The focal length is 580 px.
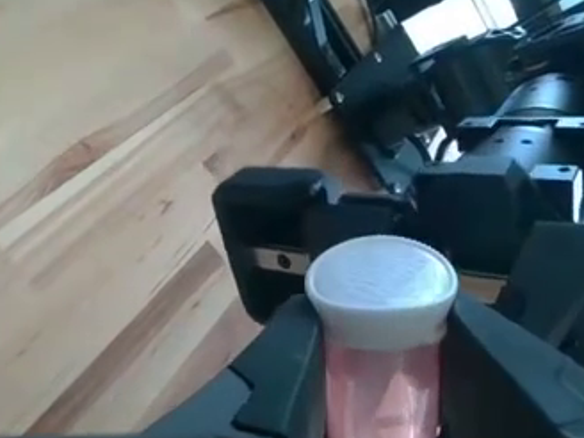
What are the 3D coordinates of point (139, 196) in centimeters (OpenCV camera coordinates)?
(-9.9, -1.5, 38.7)

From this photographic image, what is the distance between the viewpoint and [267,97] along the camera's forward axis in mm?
508

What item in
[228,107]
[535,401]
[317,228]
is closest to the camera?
[535,401]

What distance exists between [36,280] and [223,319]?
12.8 centimetres

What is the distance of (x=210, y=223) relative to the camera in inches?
16.63

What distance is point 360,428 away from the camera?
0.100 meters

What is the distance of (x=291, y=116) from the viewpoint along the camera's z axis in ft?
1.714

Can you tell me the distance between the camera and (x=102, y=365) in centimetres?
33.7

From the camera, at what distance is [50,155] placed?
35.0 cm

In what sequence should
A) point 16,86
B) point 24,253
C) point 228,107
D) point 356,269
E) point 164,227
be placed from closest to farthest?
point 356,269
point 24,253
point 16,86
point 164,227
point 228,107

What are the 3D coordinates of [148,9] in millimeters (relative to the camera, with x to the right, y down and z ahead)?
(-106, -156, 437)

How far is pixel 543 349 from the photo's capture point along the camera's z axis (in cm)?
7.8

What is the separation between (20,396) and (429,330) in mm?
275

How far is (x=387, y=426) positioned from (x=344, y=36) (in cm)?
54.0

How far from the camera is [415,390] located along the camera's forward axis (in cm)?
9.6

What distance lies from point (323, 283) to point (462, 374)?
0.026 metres

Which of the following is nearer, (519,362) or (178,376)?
(519,362)

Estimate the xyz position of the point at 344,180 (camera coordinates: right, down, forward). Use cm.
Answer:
(5.1, -3.7, 55.4)

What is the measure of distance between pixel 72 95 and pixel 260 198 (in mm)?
212

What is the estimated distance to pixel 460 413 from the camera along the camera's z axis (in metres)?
0.087

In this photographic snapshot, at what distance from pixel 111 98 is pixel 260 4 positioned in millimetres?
209

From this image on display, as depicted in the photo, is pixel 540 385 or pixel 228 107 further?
pixel 228 107

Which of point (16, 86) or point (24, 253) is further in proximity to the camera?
point (16, 86)
